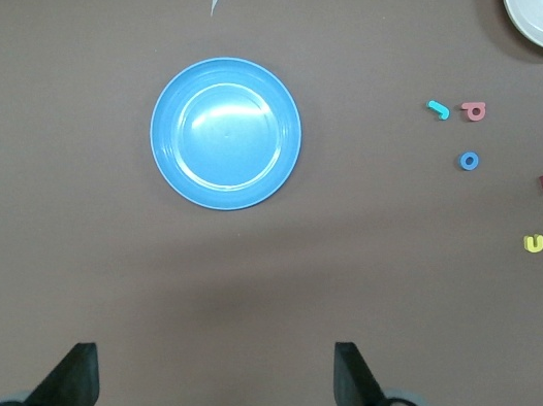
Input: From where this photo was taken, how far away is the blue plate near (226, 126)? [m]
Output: I'd say 0.539 m.
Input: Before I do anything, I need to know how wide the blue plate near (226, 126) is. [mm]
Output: I'd say 197 mm.
